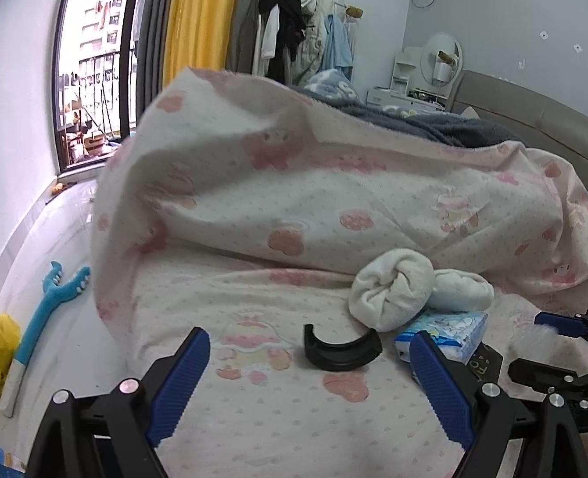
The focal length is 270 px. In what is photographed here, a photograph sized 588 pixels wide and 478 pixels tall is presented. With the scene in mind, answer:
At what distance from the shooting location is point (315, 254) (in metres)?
0.231

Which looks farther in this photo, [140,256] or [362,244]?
[140,256]

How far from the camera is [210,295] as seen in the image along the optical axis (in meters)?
0.205

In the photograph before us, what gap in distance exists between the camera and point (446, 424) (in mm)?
64

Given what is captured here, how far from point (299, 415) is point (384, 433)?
51 millimetres

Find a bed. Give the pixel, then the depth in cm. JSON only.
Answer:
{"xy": [267, 441], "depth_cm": 11.6}

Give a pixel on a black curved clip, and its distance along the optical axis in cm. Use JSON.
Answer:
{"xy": [342, 354], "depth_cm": 16.2}

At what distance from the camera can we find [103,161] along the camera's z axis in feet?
5.591

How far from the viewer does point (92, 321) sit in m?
0.631

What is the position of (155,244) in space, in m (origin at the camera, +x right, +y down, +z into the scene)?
(-0.152, 0.004, 0.268)

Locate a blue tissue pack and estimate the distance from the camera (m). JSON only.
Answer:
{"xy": [446, 331], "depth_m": 0.160}

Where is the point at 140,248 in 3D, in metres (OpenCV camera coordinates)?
(-0.166, 0.007, 0.257)

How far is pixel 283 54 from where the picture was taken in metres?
1.434

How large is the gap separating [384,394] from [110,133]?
126.36 inches

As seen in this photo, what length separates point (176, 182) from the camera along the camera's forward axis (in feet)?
0.762

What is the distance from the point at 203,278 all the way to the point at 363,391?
0.498 ft

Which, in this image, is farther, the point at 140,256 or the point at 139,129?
the point at 140,256

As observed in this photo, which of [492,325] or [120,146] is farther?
[120,146]

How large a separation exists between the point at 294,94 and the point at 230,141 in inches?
3.08

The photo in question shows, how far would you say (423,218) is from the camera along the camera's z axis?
232 mm
